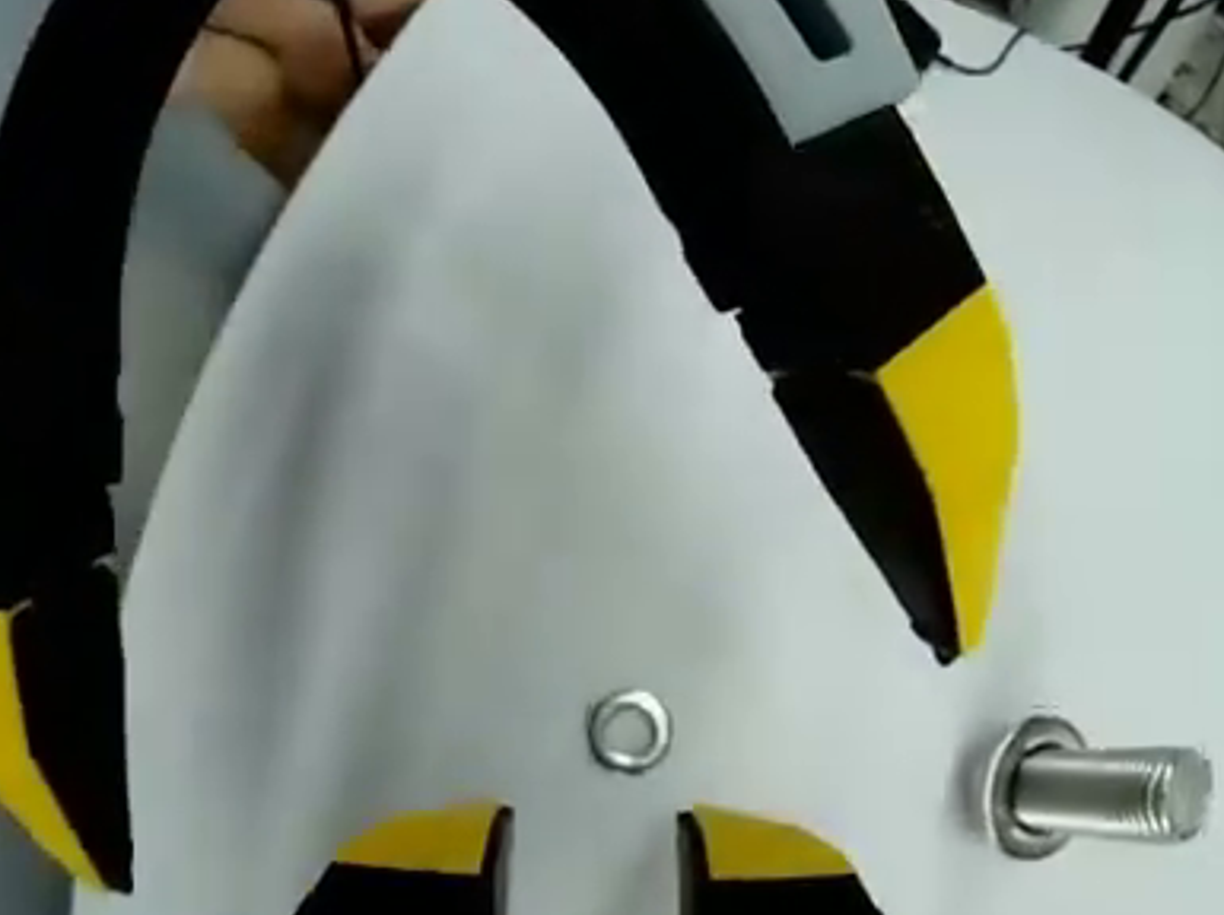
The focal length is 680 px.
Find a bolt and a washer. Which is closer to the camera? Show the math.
Bolt: at (1082, 795), depth ≈ 9.8 cm
Washer: at (627, 732), depth ≈ 14.5 cm
Comparison: 9.8 < 14.5
Answer: bolt
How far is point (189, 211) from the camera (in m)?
0.174
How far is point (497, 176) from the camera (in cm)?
19.3
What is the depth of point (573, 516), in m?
0.160
